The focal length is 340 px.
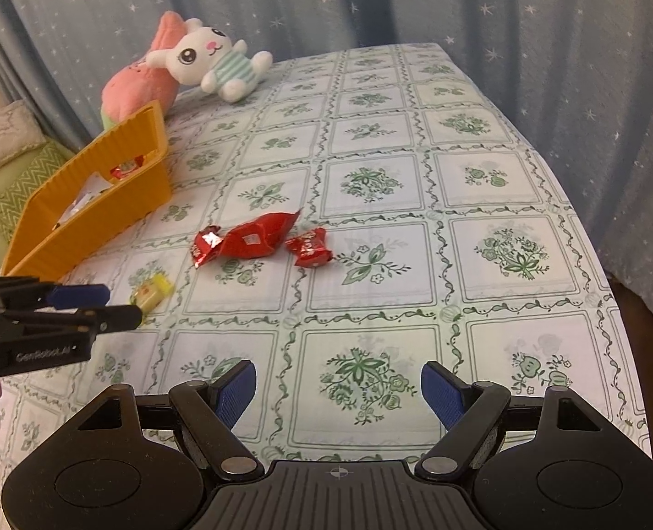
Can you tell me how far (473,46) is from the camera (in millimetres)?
561

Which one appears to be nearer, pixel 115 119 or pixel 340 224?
pixel 340 224

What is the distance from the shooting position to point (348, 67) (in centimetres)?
50.5

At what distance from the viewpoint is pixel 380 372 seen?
0.185 metres

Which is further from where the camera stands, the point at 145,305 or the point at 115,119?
the point at 115,119

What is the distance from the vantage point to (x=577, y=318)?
0.557 ft

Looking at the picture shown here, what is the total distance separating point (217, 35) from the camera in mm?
447

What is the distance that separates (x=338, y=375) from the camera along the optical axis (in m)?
0.190

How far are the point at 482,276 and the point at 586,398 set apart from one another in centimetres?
10.4

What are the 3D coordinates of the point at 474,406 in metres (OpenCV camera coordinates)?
(0.038, 0.036, 0.076)

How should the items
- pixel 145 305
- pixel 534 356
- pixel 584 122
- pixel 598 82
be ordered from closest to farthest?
pixel 534 356, pixel 145 305, pixel 598 82, pixel 584 122

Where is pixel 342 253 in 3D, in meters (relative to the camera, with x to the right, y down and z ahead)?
(0.012, -0.008, 0.249)

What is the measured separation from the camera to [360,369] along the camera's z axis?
189 millimetres

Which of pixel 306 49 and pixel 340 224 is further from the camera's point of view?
pixel 306 49

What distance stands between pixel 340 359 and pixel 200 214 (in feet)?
0.691

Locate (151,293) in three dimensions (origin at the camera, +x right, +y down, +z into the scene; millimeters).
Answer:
(-145, 22, 257)

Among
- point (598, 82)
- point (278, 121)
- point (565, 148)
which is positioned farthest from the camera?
point (565, 148)

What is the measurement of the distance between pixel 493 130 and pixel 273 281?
0.868ft

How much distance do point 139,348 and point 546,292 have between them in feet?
0.974

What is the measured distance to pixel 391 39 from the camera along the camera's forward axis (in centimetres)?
60.7

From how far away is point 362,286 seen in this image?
0.226m

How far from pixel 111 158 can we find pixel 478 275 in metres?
0.501

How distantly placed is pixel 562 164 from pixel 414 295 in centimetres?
71.2
